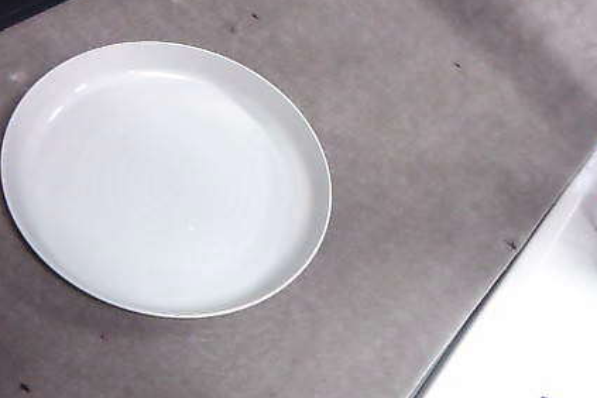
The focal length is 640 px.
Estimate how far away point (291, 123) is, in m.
0.422
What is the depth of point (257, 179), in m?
0.407
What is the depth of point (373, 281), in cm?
40.7
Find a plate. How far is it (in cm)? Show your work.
Pixel: (165, 178)
Opposite edges: (2, 179), (329, 179)
Span in the image = 329 - 2 = 327 px
True span ≈ 18.7 cm
Distance from the camera = focal length × true span / span in the image = 640 × 18.7 / 327 = 36.6 cm
